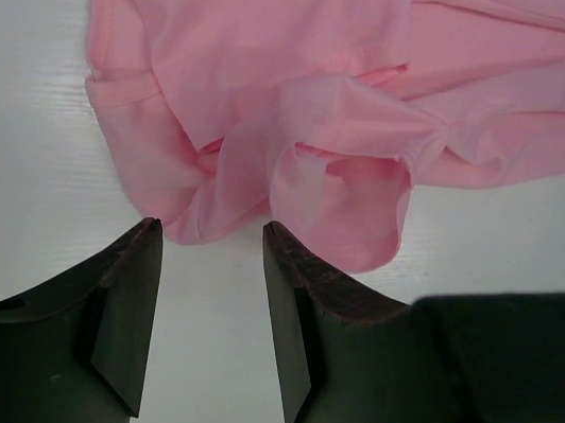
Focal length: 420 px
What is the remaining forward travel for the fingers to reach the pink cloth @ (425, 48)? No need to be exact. About 14 centimetres, forward only.
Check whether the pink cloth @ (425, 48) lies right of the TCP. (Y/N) Y
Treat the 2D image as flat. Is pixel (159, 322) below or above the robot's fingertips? In the 2D image, pixel (159, 322) is below the robot's fingertips.
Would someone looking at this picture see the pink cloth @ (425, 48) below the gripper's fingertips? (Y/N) N.
